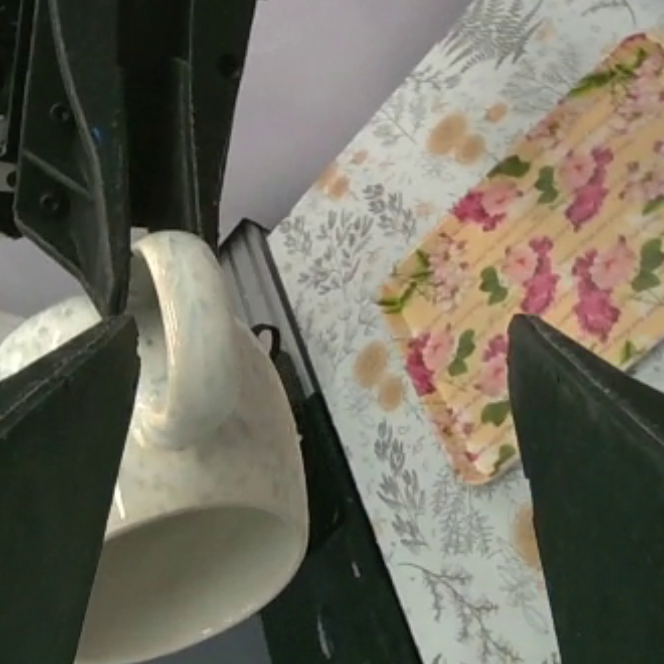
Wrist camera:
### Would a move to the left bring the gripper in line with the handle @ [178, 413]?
yep

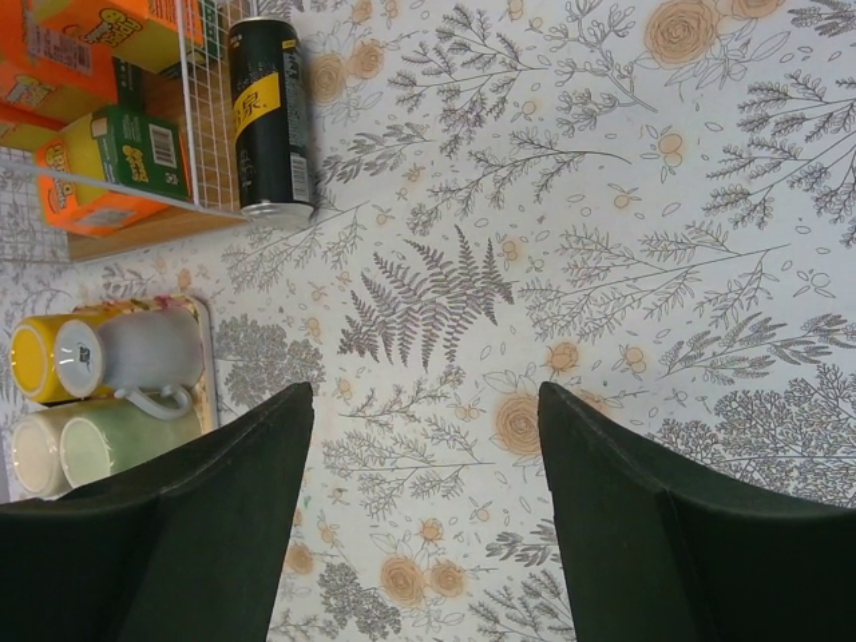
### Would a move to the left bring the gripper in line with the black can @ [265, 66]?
yep

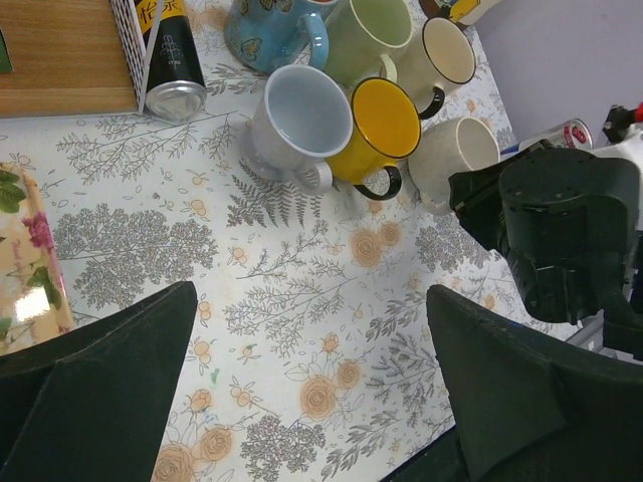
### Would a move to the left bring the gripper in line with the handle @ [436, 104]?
nope

